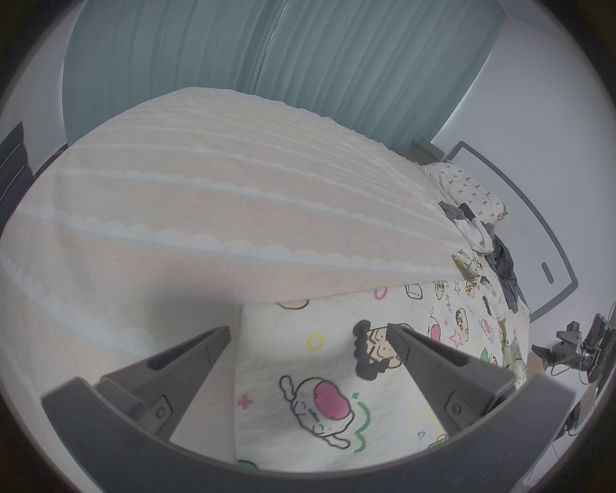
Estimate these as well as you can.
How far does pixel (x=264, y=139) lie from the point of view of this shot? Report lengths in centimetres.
28.2cm
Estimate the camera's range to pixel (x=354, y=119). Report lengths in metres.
1.076m
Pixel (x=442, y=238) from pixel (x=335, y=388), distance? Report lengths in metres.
0.400m
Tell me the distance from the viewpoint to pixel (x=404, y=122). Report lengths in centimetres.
117.6cm
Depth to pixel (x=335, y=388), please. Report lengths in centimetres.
8.6cm
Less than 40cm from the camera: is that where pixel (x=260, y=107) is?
no
